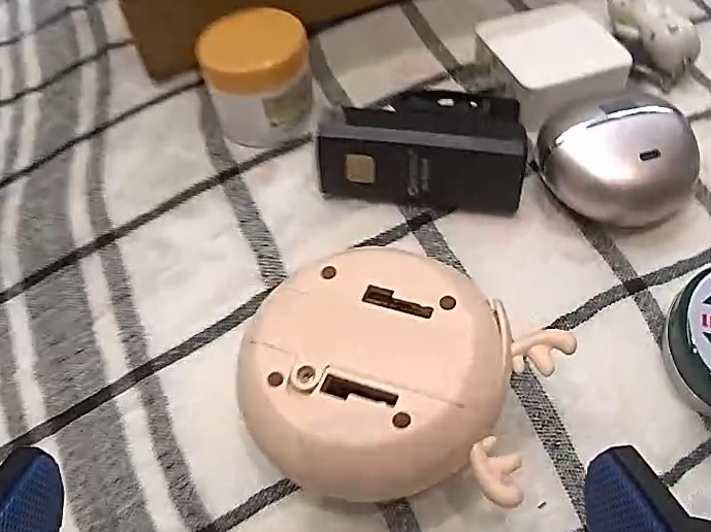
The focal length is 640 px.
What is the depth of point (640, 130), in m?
0.189
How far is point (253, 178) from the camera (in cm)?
23.2
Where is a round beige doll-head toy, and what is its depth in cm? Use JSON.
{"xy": [373, 364], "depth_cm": 15.1}
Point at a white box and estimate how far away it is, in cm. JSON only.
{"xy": [550, 57], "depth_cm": 22.2}
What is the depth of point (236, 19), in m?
0.224
